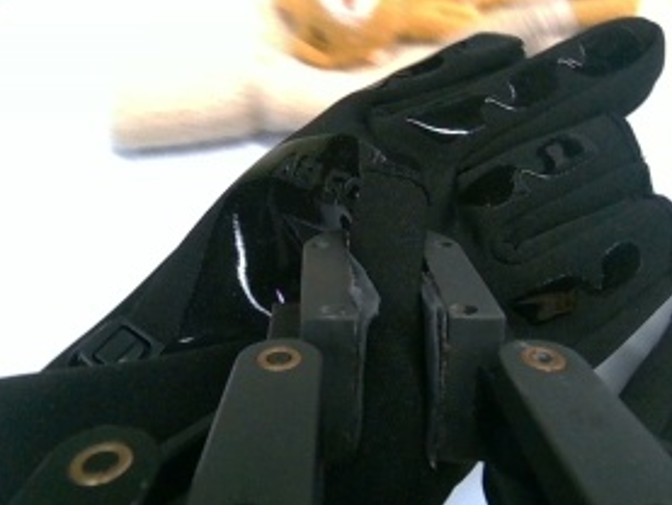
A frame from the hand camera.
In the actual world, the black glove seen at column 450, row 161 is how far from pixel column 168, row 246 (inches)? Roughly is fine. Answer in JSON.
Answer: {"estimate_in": 4}
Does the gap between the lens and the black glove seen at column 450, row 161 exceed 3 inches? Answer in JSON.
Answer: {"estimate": true}
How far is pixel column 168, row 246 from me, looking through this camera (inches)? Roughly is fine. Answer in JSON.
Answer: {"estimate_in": 7}
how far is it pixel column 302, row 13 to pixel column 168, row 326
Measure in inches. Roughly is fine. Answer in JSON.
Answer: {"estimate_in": 5}
